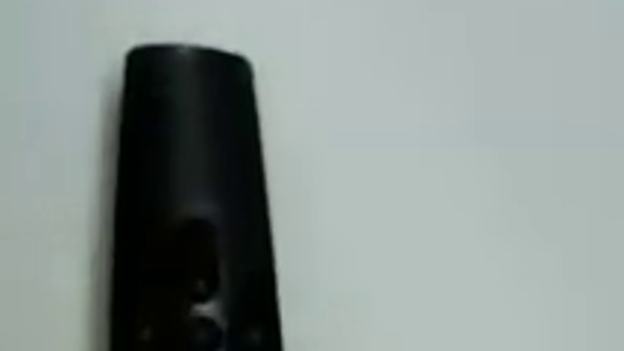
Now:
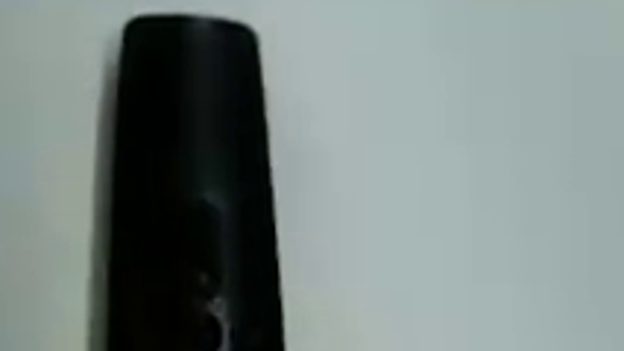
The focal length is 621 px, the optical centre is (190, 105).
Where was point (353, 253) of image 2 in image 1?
out of view
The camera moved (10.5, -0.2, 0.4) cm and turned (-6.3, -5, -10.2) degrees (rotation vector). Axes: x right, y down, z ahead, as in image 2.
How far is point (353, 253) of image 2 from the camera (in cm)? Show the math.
Match in image 1: out of view, so can't triangulate
Estimated depth ≈ 14.3 cm
